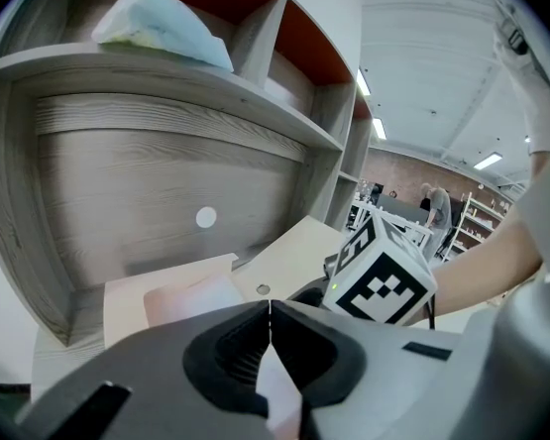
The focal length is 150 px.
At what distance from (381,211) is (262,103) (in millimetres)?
2515

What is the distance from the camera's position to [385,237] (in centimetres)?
8.6

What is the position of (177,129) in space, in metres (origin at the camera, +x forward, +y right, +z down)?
(0.205, -0.163, -0.156)

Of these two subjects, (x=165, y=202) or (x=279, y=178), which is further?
(x=279, y=178)

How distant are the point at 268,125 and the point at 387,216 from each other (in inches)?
95.97

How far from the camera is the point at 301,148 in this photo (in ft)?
1.431

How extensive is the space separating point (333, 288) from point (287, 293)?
215mm

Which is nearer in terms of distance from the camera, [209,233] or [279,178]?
[209,233]

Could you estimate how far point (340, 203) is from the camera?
64.5cm

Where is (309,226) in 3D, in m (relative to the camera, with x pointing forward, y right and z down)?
(0.444, 0.105, 0.019)

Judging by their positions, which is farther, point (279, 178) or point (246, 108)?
point (279, 178)

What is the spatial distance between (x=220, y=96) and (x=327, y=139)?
23.8 centimetres

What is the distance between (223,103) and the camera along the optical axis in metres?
0.199

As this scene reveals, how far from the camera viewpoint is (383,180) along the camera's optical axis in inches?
161.88

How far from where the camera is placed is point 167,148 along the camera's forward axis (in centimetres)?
21.2

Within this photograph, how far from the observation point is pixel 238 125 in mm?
273

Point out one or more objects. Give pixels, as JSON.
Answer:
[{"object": "envelope", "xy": [166, 293]}, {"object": "plastic bag", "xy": [166, 20]}]

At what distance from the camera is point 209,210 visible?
319 millimetres
